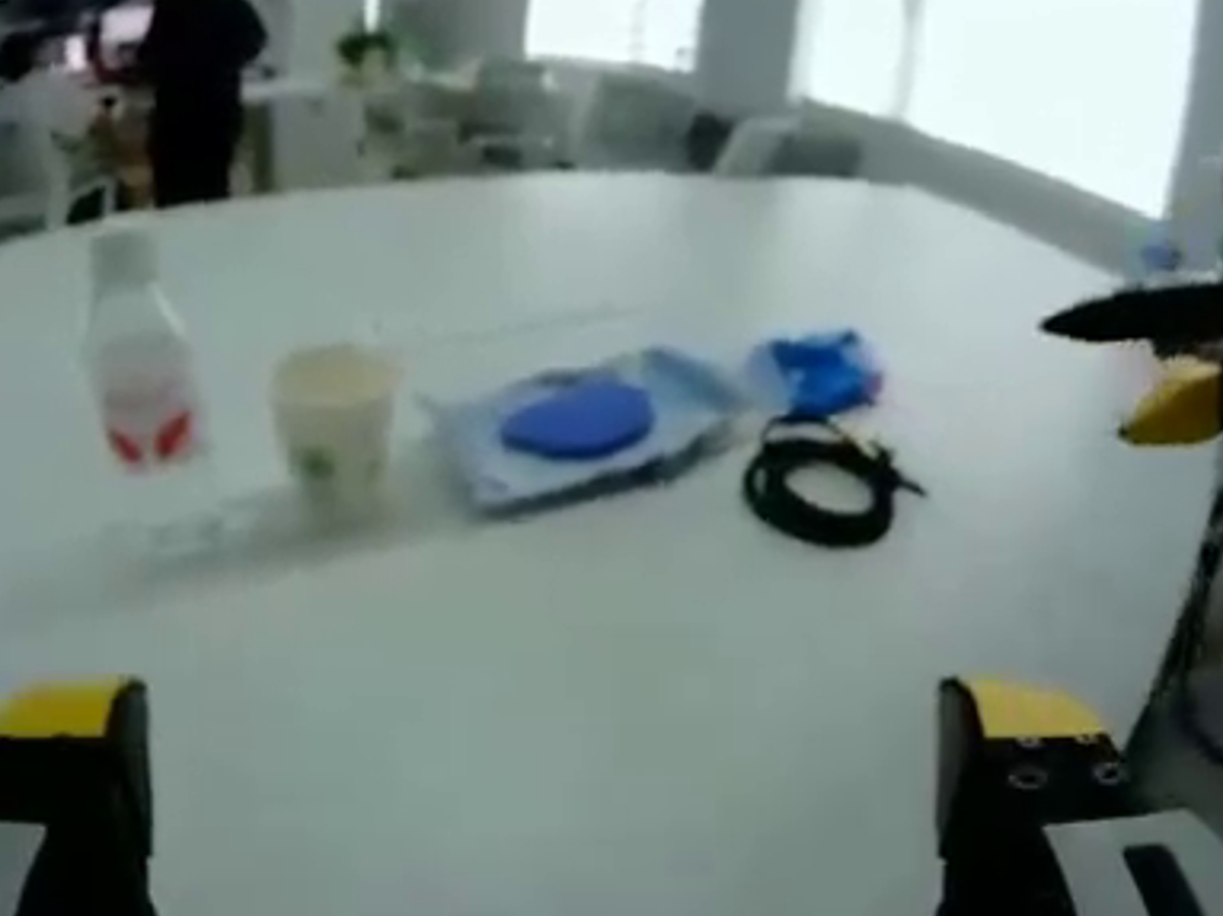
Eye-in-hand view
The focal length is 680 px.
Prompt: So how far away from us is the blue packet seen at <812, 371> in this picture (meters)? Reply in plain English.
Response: It's roughly 0.539 metres from the lens.

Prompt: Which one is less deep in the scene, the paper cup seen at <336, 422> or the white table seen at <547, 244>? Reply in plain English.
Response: The paper cup is nearer.

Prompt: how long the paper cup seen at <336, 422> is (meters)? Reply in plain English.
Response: Looks like 0.094 metres.

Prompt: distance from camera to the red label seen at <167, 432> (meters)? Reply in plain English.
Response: Its depth is about 0.284 metres.

